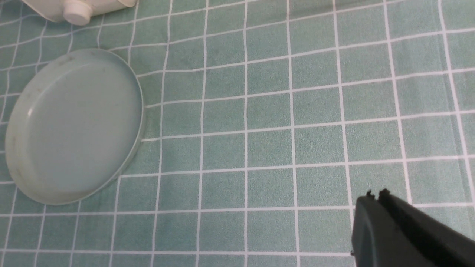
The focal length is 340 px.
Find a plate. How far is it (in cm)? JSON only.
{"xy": [75, 129], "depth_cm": 41.7}
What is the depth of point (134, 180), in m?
0.37
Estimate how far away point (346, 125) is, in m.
0.32
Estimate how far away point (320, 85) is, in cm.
34.1
